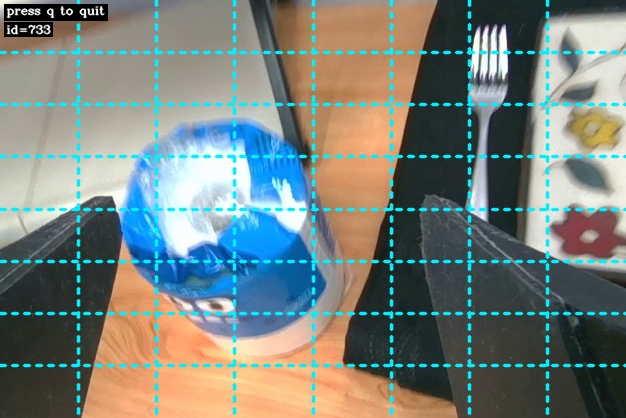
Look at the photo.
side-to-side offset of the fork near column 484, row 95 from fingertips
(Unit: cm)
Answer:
right 16.0
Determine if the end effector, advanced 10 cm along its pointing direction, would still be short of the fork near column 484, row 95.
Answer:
Yes.
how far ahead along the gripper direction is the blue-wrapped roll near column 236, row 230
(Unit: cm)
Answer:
7.6
